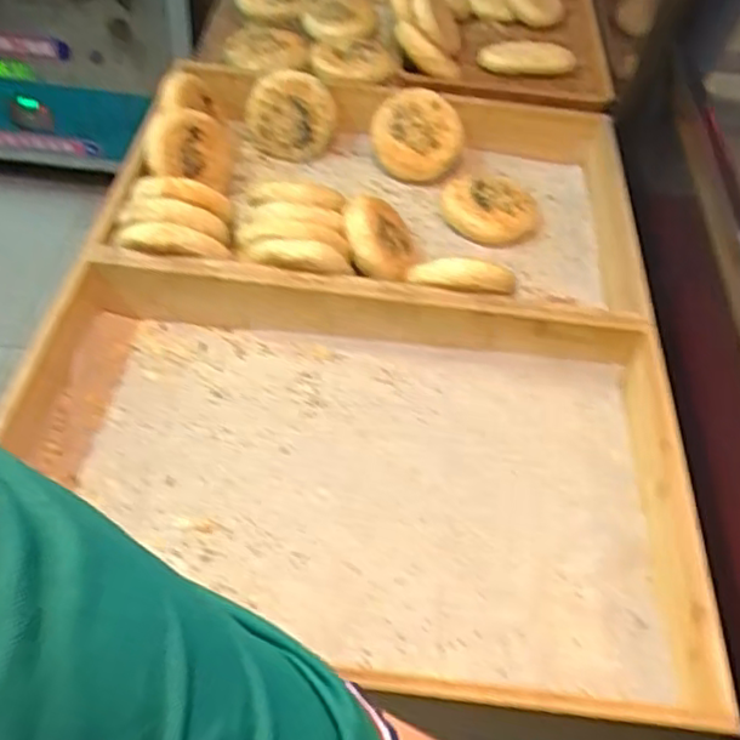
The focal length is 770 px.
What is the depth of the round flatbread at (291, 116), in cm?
110.2
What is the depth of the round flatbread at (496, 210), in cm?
101.3
